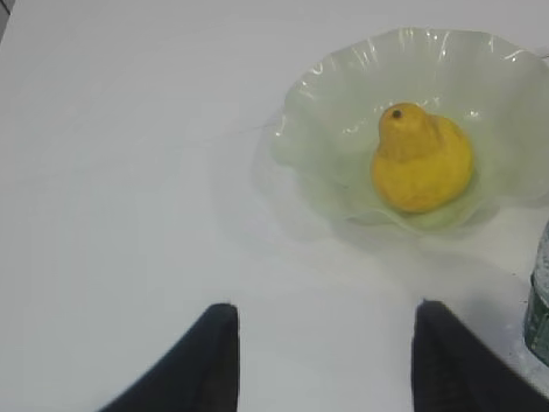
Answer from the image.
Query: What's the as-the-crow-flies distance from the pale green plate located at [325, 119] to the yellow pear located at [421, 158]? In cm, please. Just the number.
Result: 11.8
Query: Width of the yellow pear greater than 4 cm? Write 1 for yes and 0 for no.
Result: 1
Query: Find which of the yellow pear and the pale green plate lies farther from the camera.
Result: pale green plate
